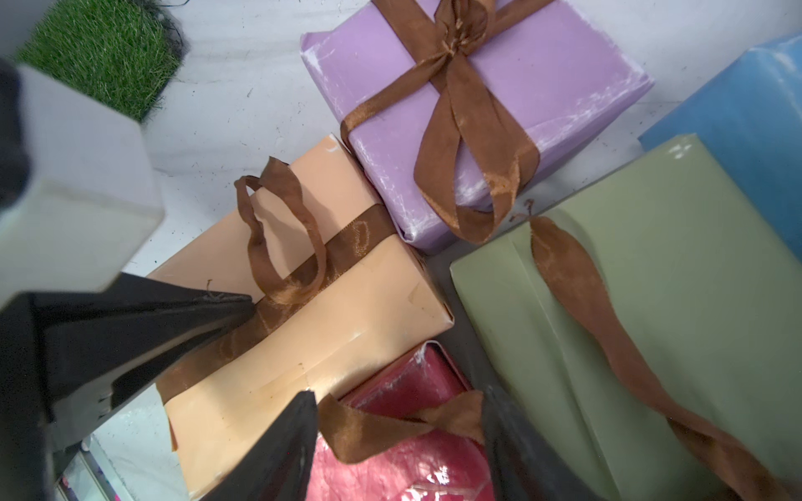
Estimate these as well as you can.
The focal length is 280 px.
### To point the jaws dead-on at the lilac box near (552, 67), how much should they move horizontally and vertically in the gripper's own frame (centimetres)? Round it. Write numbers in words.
right seven centimetres, up ten centimetres

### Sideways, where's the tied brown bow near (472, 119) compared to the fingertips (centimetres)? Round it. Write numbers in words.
right three centimetres

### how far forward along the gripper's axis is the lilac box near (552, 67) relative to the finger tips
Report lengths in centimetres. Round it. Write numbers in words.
ten centimetres

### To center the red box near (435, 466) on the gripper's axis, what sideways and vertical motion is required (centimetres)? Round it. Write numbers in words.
right two centimetres, down four centimetres

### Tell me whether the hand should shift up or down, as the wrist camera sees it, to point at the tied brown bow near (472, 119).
up

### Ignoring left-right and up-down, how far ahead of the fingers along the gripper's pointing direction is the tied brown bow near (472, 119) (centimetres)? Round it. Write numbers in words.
eight centimetres

